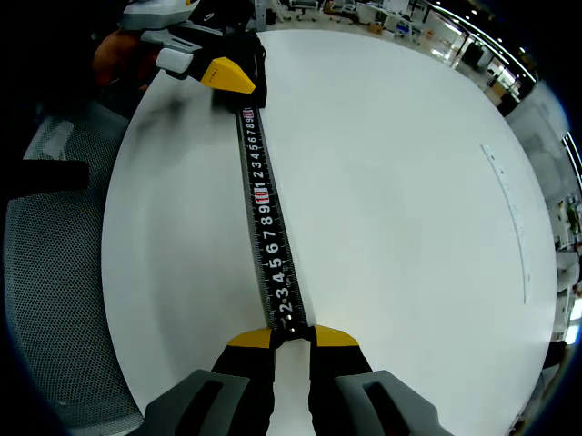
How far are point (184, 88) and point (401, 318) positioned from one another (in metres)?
0.399

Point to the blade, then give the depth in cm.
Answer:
(268,236), 12.3 cm

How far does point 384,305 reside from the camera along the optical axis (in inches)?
5.26

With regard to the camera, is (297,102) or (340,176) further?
(297,102)

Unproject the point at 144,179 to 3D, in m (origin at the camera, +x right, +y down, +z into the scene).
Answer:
(-0.162, -0.057, 0.158)

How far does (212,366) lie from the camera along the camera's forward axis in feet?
0.384

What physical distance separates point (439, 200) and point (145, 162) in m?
0.331

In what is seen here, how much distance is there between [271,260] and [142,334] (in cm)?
14.9

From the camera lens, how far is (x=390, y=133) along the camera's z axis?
0.178m

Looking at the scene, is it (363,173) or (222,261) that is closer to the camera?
(222,261)

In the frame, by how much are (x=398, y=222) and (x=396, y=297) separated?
0.064m

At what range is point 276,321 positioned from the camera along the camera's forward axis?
10.4 cm

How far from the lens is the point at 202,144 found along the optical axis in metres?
0.168

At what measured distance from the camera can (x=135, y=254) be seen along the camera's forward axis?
0.451 ft

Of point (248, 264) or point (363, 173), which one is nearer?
point (248, 264)

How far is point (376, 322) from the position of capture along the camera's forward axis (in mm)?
130

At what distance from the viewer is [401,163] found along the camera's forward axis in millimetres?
168

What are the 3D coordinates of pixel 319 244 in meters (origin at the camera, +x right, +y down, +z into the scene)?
(0.020, 0.010, 0.144)
